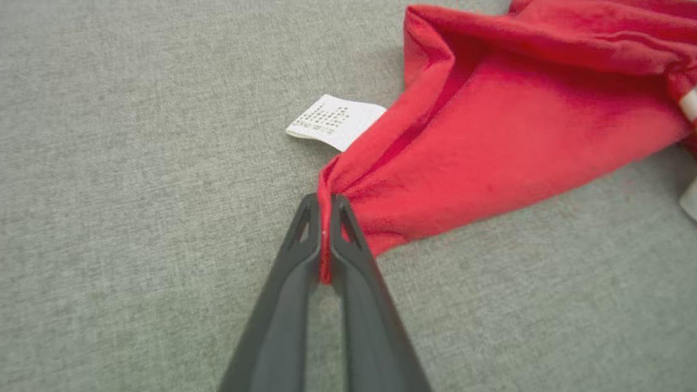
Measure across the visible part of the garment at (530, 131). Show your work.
Real span ≈ 7.4 cm
Edge pixels: (496, 16), (549, 196)
Span in pixels = √((549 - 496)² + (196 - 16)²) = 188 px
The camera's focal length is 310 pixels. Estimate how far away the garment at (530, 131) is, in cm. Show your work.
Distance = focal length × real span / span in pixels = 310 × 7.4 / 188 = 12.2 cm
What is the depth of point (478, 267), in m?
0.112
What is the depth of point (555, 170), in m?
0.114
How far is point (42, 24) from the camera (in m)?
0.148
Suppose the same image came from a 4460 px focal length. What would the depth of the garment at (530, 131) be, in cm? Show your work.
Distance = focal length × real span / span in pixels = 4460 × 7.4 / 188 = 175.6 cm
